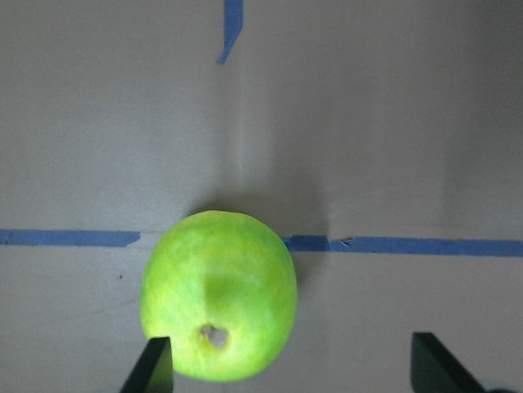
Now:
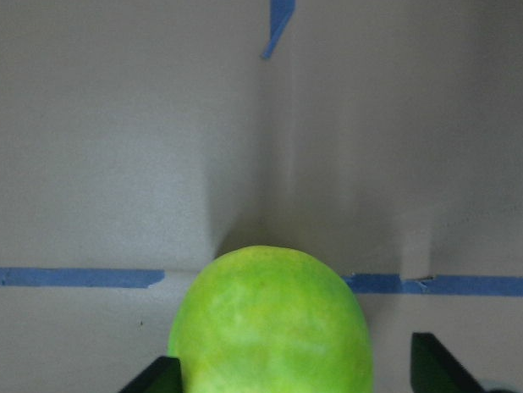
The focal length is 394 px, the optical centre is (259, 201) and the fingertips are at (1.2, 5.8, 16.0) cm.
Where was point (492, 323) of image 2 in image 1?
[399, 275]
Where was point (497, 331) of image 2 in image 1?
[402, 282]
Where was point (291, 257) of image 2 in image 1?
[237, 217]
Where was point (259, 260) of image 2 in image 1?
[211, 218]
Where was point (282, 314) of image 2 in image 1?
[224, 252]
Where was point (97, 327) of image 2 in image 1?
[84, 280]
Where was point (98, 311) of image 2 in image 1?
[85, 266]
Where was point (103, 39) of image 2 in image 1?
[94, 45]
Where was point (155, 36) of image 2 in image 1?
[135, 44]
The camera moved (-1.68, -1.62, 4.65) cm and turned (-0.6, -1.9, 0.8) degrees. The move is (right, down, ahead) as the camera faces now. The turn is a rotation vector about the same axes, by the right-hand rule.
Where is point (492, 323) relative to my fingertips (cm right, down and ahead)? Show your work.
In image 1: (399, 275)
Lens distortion: small
Without the rotation = (399, 275) rotated by (0.6, 1.9, -0.8) degrees = (415, 270)
Parallax in x = 415 - 492 = -77 px
Pixels from centre = 415 - 259 = 156 px
Depth = (focal length * move right - pixels from centre * move ahead) / parallax = (394 * (-1.68) - 156 * 4.65) / (-77) = (-661.92 - 725.4) / (-77) = -1387.32 / (-77) = 18.0 cm
Right of the camera = (x - centre x) * depth / focal length = (492 - 259) * 18.0 / 394 = 10.6 cm
Down from the camera = (y - centre y) * depth / focal length = (323 - 201) * 18.0 / 394 = 5.6 cm
Offset = (right, down, depth) - fingertips = (10.6, 5.6, 18.0) - (1.2, 5.8, 16.0) = (9.4, -0.2, 2.0) cm
Would the fingertips close on that exact spot? no
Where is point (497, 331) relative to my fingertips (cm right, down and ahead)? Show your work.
In image 1: (402, 282)
Lens distortion: small
Without the rotation = (402, 282) rotated by (0.6, 1.9, -0.8) degrees = (418, 277)
Parallax in x = 418 - 497 = -79 px
Pixels from centre = 418 - 259 = 159 px
Depth = (focal length * move right - pixels from centre * move ahead) / parallax = (394 * (-1.68) - 159 * 4.65) / (-79) = (-661.92 - 739.35) / (-79) = -1401.27 / (-79) = 17.7 cm
Right of the camera = (x - centre x) * depth / focal length = (497 - 259) * 17.7 / 394 = 10.7 cm
Down from the camera = (y - centre y) * depth / focal length = (331 - 201) * 17.7 / 394 = 5.8 cm
Offset = (right, down, depth) - fingertips = (10.7, 5.8, 17.7) - (1.2, 5.8, 16.0) = (9.5, 0.0, 1.7) cm
Would the fingertips close on that exact spot? no
